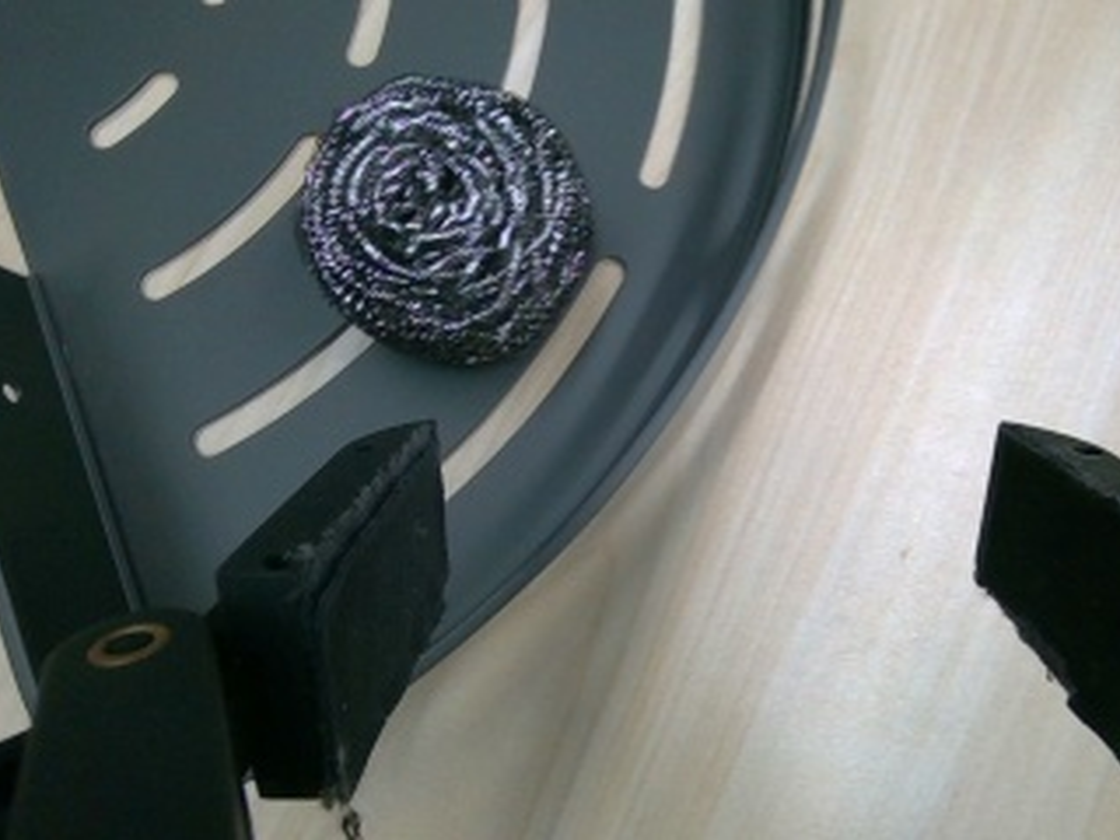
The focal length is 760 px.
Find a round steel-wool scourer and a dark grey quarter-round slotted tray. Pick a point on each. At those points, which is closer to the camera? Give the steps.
Round steel-wool scourer: at (446, 218), depth: about 14.5 cm
Dark grey quarter-round slotted tray: at (64, 194), depth: about 18.4 cm
Depths: 14.5 < 18.4
Closer to the camera: round steel-wool scourer
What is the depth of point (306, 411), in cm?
18.0
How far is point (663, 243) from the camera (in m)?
0.189
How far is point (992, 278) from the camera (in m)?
0.193
